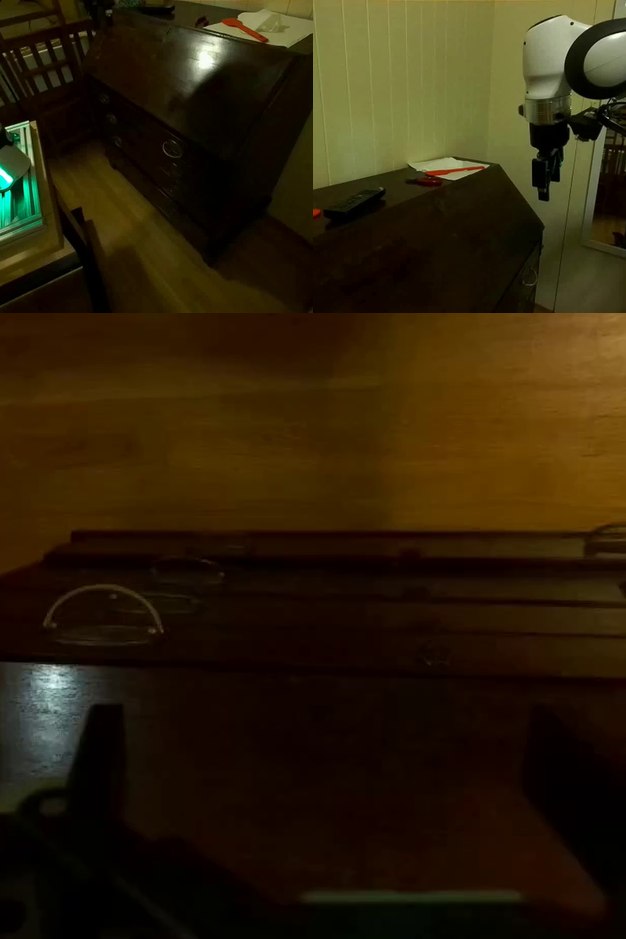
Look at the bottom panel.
Prompt: Please report the distance between the lens and the looped handle at (98,594). Answer in meters. No need to be exact. Tell me briefly.
Response: 0.73 meters, roughly.

Prompt: Find the distance between the surface at (170,609) and the looped handle at (98,594). Answer in meters. No need to be exact. Tell me briefly.
Response: Looks like 0.08 meters.

Prompt: Please identify which of the surface at (166,763) and the surface at (345,346) is nearest the camera. Tell me briefly.
Response: The closer one is the surface at (166,763).

Prompt: Let me know the depth of the surface at (533,575). Answer in meters. No need to be exact. Tell me briefly.
Response: Depth: 0.91 meters.

